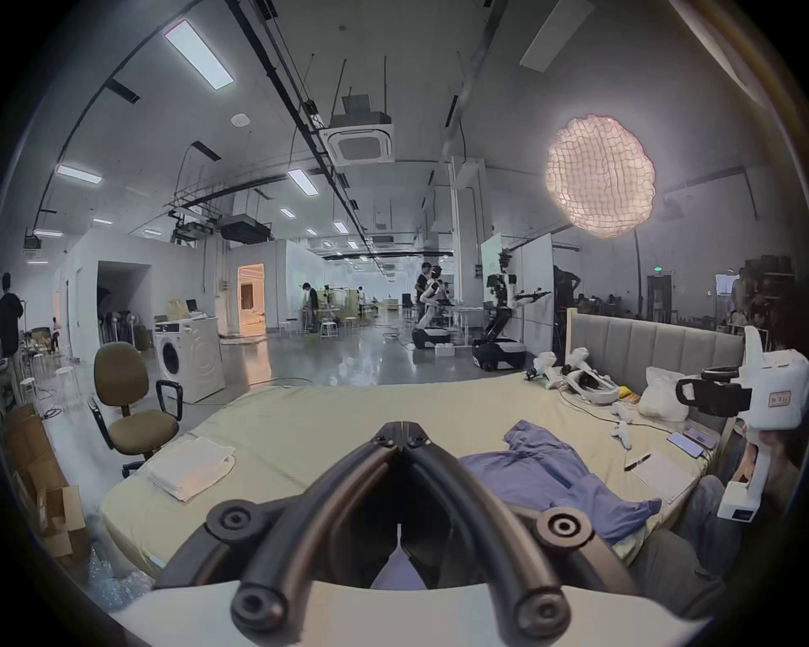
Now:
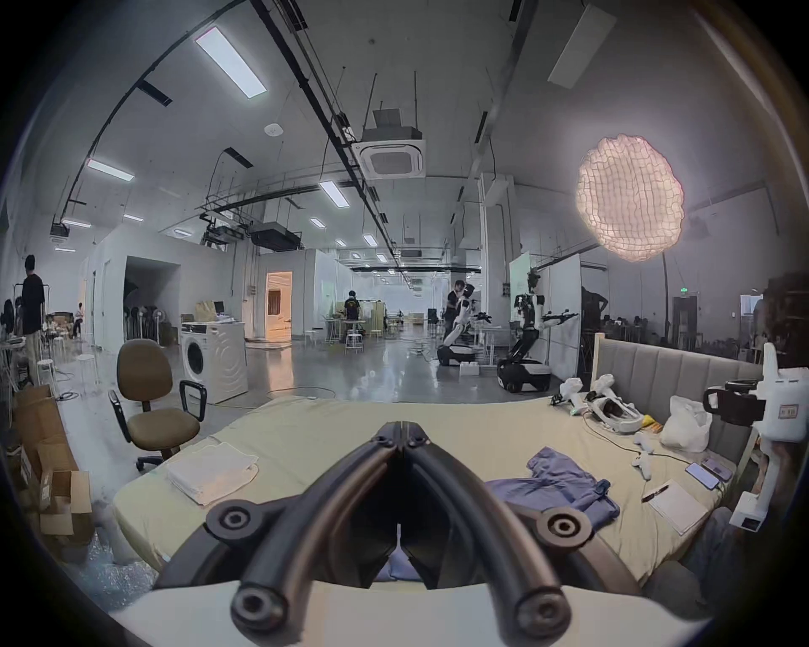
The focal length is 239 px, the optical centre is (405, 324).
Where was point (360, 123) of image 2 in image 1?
[329, 110]
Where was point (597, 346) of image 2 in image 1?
[569, 320]
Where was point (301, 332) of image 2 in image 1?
[276, 324]
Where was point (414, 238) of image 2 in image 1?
[386, 224]
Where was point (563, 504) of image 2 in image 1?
[543, 475]
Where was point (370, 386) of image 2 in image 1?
[348, 373]
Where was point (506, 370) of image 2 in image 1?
[481, 349]
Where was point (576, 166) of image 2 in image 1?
[545, 146]
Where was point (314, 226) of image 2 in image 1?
[283, 216]
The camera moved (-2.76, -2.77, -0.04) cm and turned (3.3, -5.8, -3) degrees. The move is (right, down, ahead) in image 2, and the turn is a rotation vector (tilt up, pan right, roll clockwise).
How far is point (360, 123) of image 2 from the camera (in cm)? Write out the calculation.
Match in image 1: (329, 110)
Lens distortion: too large to triangulate
Depth by eye ≈ 398.9 cm
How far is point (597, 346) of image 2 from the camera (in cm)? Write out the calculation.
Match in image 1: (569, 320)
Lens distortion: too large to triangulate
Depth by eye ≈ 119.1 cm
